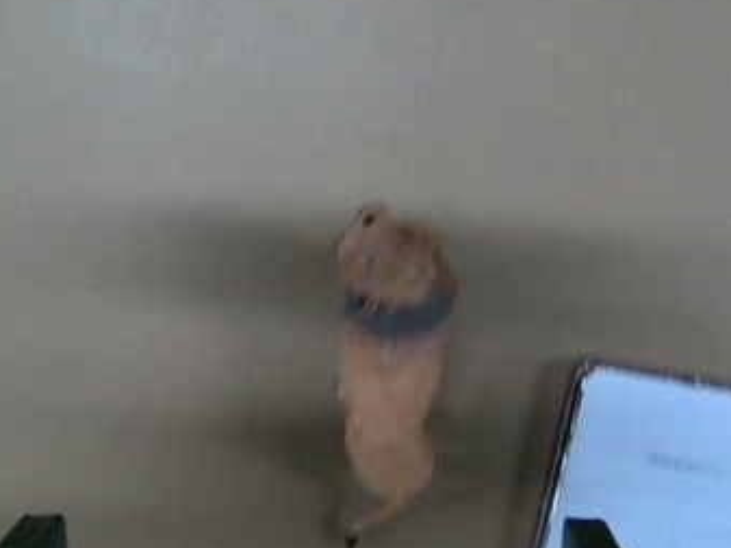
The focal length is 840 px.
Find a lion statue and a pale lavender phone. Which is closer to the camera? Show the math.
Lion statue: pixel (389, 369), depth ≈ 23.6 cm
Pale lavender phone: pixel (664, 494), depth ≈ 29.9 cm
Compare the depths: 23.6 < 29.9
Closer: lion statue
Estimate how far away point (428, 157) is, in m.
0.290
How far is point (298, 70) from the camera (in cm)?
28.3
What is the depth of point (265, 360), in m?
0.295
